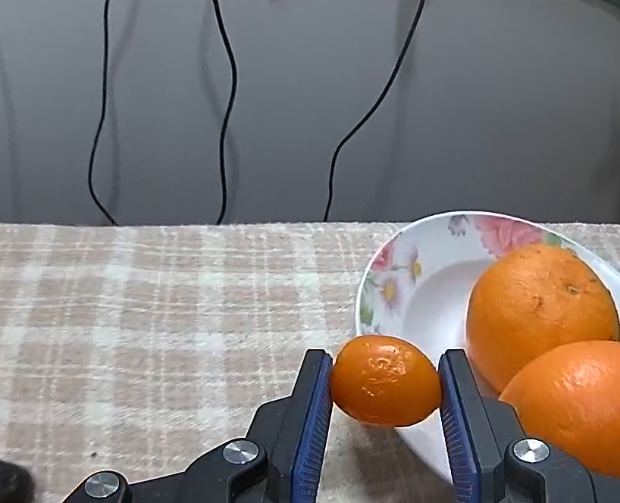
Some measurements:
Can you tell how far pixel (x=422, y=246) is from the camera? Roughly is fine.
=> 23 cm.
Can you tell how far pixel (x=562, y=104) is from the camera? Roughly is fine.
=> 45 cm.
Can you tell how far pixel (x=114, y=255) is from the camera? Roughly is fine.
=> 23 cm.
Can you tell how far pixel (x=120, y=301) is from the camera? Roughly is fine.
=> 21 cm.
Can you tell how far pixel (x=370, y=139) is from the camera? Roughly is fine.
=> 45 cm.
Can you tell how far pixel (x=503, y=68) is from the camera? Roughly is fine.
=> 41 cm.
